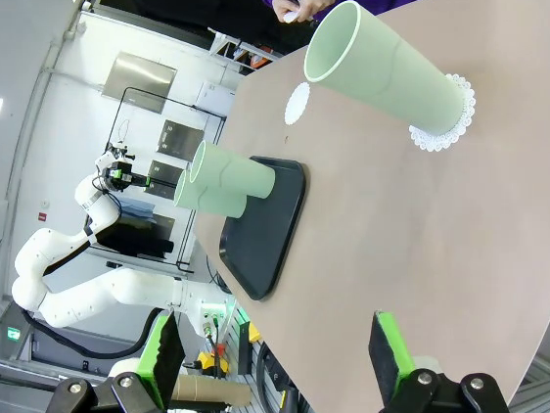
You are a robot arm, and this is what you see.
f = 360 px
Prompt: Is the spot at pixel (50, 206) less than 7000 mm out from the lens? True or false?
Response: true

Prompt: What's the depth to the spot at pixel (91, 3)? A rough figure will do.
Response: roughly 3591 mm

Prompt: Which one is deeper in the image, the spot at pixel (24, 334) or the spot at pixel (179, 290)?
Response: the spot at pixel (24, 334)

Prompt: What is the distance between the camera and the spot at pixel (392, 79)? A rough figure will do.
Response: roughly 287 mm

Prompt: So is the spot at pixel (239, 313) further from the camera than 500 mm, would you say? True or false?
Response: true

